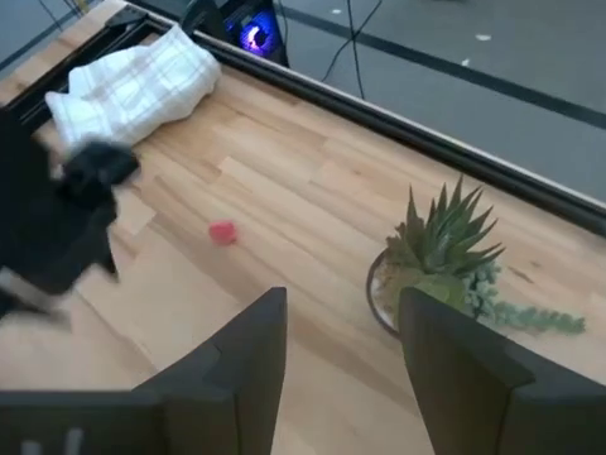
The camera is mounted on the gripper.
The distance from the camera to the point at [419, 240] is 351 mm.
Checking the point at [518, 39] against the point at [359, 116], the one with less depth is the point at [359, 116].
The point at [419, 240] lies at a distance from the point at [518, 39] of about 1804 mm.
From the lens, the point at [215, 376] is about 61 mm away.
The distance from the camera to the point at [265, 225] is 498 mm.
